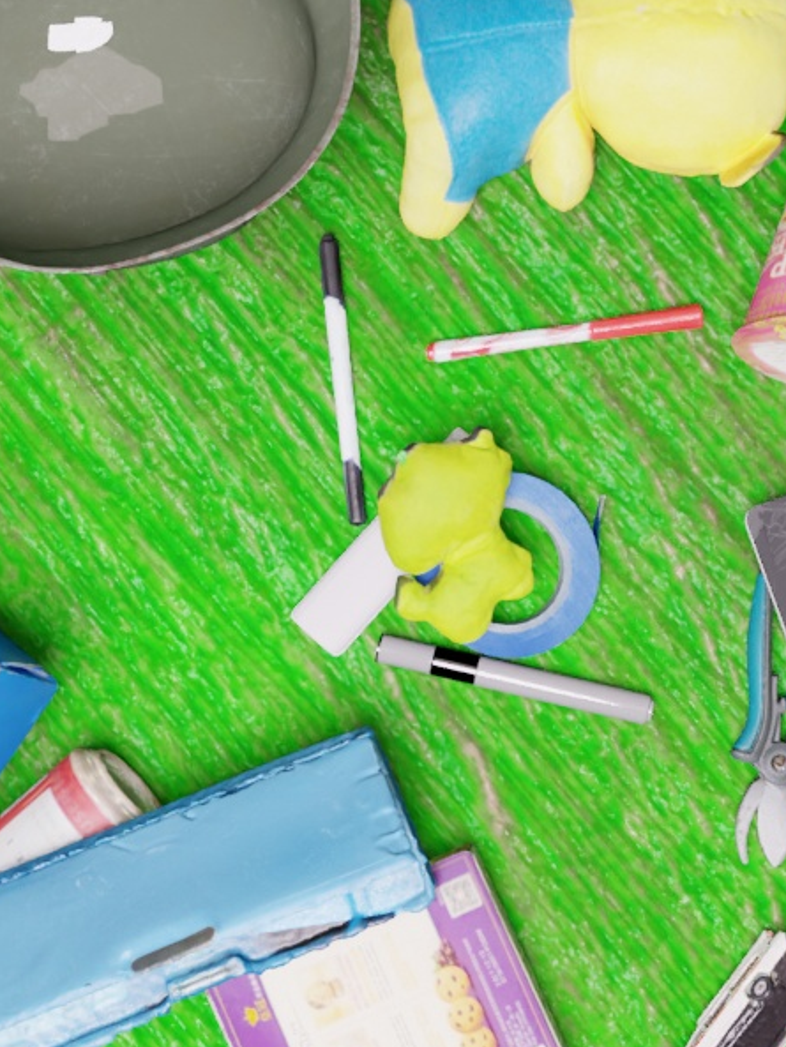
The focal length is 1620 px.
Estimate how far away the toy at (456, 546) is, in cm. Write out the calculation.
Opposite edges: (429, 442), (470, 643)
Actual span ~ 9.9 cm
Span in the image = sqrt((470 - 429)**2 + (643 - 442)**2) = 205 px
Distance from the camera = focal length * actual span / span in the image = 1620 * 9.9 / 205 = 78.2 cm
